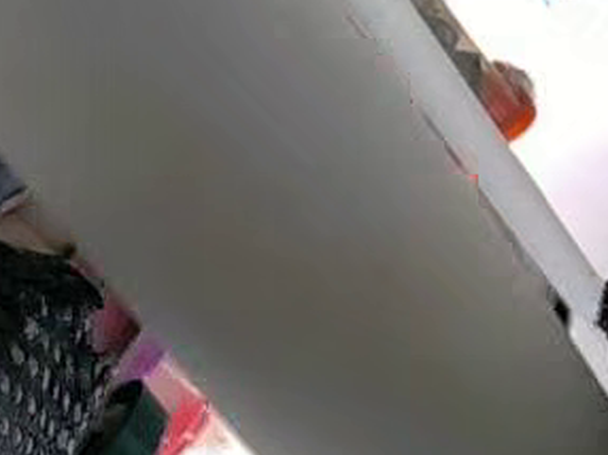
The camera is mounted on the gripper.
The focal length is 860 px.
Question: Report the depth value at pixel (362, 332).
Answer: Close to 0.077 metres.

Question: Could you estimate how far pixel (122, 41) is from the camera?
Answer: It's about 0.072 metres away.

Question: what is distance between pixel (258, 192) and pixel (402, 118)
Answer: Somewhere around 0.015 metres.

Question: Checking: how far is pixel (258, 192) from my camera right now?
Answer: Roughly 0.075 metres from the viewpoint.

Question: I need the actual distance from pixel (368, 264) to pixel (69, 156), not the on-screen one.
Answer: I get 0.028 metres.

